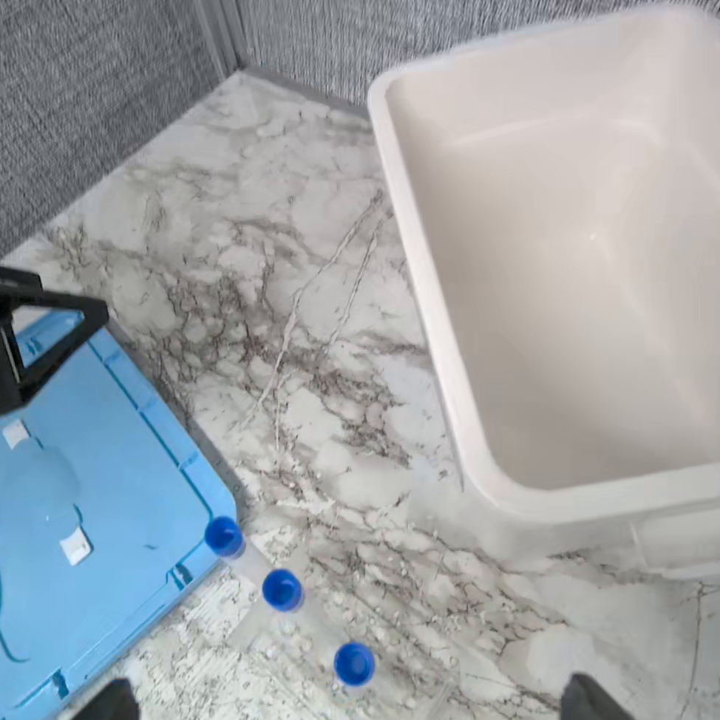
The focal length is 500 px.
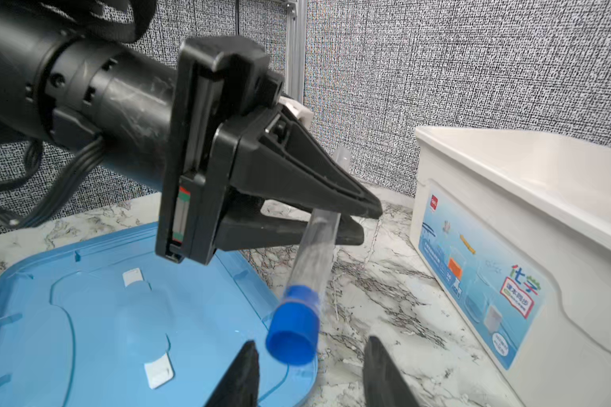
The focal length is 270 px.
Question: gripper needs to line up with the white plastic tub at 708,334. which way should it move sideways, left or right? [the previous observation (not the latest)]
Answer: Right.

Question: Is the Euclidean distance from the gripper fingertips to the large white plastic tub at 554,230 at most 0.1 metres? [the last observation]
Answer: Nope.

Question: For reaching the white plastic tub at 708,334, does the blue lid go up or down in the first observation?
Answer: Up.

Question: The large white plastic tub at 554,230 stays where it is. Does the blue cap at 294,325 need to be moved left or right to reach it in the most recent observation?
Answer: Right.

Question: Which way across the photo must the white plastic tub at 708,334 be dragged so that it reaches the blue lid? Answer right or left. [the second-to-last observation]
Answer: Left.

